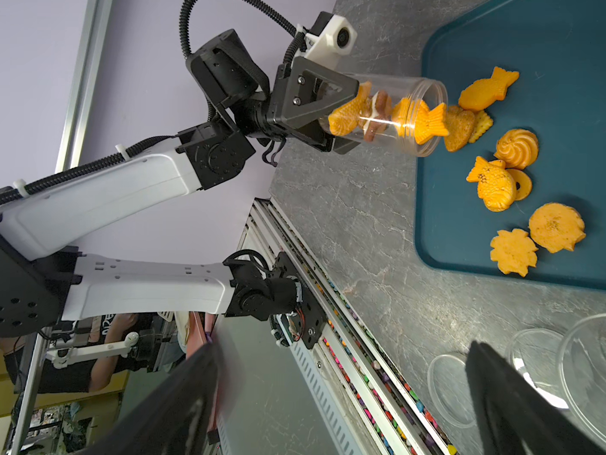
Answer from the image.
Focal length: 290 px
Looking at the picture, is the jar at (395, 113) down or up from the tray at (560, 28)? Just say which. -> down
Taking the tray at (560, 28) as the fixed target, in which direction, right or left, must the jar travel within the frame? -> right
